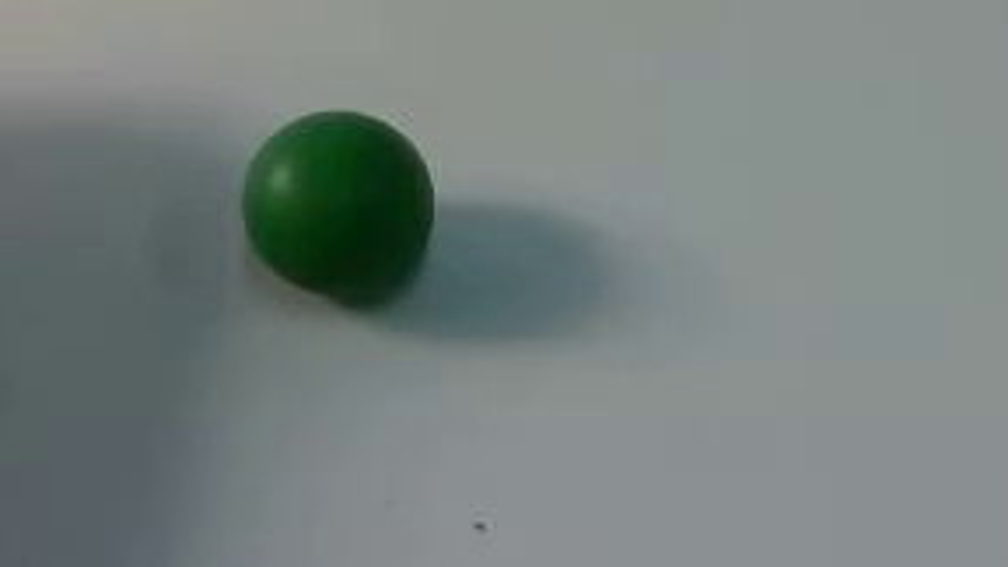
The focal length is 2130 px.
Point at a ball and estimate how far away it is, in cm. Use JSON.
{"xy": [341, 201], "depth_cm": 47.5}
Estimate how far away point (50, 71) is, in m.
0.558
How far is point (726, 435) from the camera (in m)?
0.469
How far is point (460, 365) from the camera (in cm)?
48.6
